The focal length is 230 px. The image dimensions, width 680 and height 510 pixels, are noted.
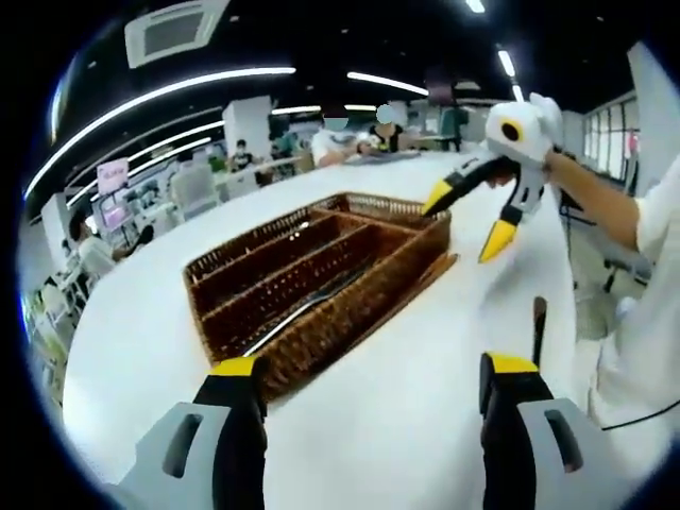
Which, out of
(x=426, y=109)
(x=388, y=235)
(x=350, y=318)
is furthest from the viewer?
(x=426, y=109)

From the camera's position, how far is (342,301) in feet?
0.60

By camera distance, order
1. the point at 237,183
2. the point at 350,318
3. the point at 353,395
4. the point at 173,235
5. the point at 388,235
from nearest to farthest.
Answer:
the point at 353,395, the point at 350,318, the point at 388,235, the point at 173,235, the point at 237,183

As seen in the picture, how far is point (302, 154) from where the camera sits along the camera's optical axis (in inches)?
121.91

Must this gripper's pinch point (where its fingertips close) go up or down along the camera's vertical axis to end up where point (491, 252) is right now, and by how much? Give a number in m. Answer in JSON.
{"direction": "up", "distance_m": 0.060}

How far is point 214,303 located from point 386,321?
220 mm

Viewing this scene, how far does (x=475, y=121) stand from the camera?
140.74 inches

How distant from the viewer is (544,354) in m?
0.14

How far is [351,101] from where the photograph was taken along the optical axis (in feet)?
12.97

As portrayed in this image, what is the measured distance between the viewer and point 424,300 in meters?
0.24

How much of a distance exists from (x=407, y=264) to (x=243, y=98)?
16.126 ft

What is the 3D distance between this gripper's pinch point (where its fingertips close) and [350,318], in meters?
0.07

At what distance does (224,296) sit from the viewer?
0.844ft

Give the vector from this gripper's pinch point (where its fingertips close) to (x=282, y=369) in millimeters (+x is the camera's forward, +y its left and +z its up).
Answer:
(27, 60, -32)

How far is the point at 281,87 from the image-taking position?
129.86 inches

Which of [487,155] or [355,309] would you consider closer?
[355,309]

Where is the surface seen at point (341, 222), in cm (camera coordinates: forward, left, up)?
(36.0, 3.4, 6.5)

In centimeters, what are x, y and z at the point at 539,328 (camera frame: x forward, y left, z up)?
(17.1, -18.0, -6.8)

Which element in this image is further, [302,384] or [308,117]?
[308,117]

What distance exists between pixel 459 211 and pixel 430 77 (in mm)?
1794

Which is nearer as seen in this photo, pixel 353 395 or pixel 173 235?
pixel 353 395

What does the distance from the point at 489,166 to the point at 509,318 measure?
0.569 ft

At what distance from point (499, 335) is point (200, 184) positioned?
89.27 inches

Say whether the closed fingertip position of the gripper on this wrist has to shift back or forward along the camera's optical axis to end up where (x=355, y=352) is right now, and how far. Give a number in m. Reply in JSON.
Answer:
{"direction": "forward", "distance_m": 0.067}

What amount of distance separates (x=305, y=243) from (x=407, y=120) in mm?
5474

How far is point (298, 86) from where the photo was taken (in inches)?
134.92

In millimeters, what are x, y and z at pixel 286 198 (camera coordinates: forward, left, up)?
(718, 262, 220)
